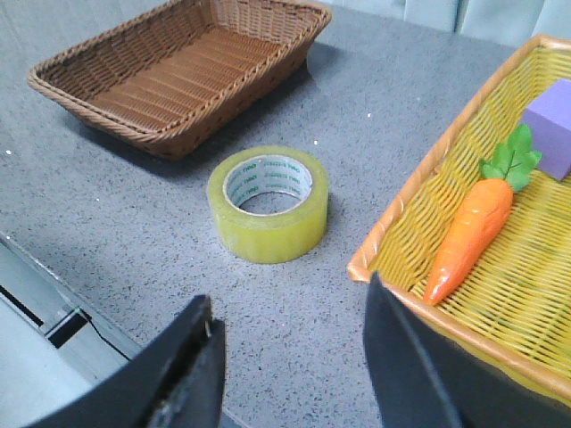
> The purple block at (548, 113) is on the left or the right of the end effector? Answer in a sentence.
To bring the tool in line with the purple block at (548, 113), nudge it right.
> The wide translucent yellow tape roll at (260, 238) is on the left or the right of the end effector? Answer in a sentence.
To bring the tool in line with the wide translucent yellow tape roll at (260, 238), nudge it left.
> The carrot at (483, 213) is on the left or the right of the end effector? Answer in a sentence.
To bring the tool in line with the carrot at (483, 213), nudge it right.
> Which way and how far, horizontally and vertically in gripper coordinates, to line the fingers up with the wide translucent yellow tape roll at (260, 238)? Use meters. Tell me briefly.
The gripper should go 0.023m to the left and 0.088m down.
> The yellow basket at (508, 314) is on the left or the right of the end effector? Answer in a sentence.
To bring the tool in line with the yellow basket at (508, 314), nudge it right.
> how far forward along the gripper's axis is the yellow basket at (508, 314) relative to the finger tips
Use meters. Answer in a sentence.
Looking down the gripper's axis, the fingertips are behind the yellow basket at (508, 314) by 0.194m.
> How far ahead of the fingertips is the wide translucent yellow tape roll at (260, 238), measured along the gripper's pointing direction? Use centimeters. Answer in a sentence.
The fingertips would draw even with the wide translucent yellow tape roll at (260, 238) after a forward move of 24.1cm.
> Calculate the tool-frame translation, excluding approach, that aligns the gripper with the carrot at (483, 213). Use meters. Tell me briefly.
Move the gripper 0.163m to the right and 0.067m down.
